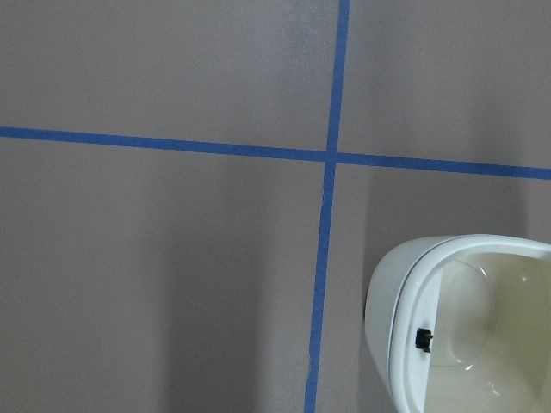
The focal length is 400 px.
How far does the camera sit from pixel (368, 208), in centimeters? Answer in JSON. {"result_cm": 36.9}
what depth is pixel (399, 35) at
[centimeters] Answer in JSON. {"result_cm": 37.7}
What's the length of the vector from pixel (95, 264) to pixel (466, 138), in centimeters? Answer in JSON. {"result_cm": 36.8}
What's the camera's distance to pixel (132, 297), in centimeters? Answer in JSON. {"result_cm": 37.5}
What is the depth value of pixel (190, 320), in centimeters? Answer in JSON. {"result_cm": 37.1}
